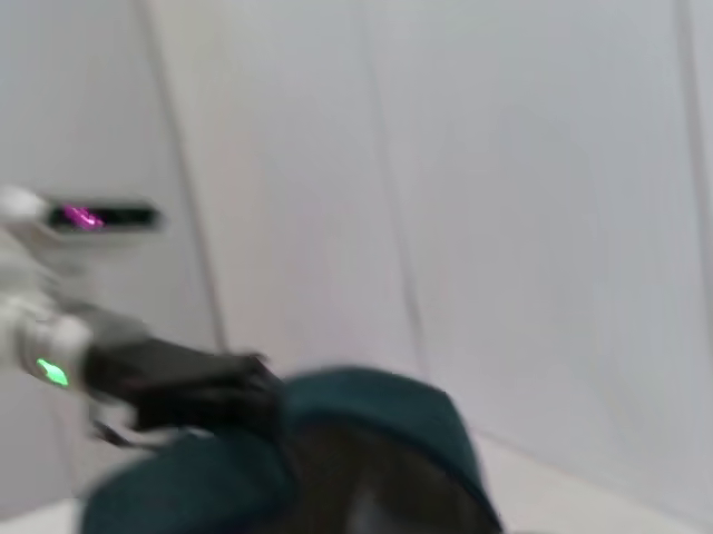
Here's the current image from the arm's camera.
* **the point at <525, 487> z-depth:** 0.65 m
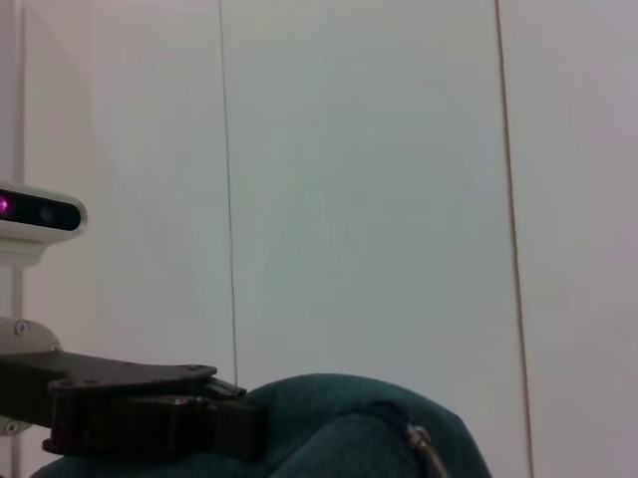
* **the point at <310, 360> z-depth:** 0.65 m
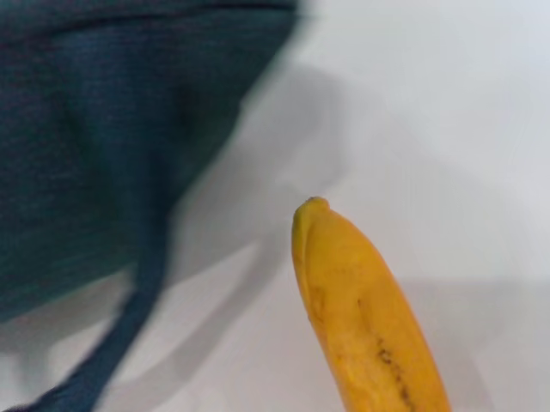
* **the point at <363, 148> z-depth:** 0.28 m
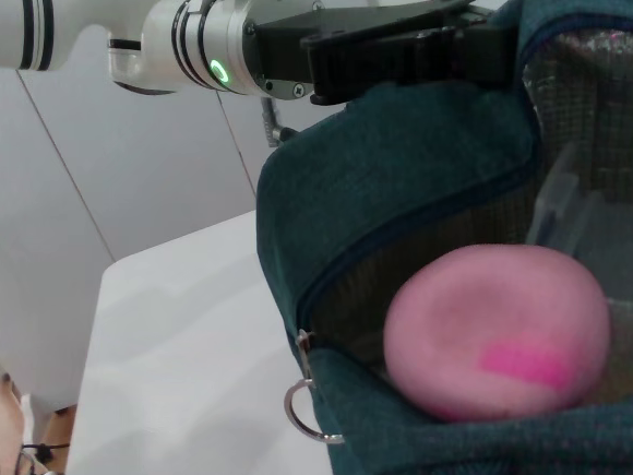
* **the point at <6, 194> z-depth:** 1.51 m
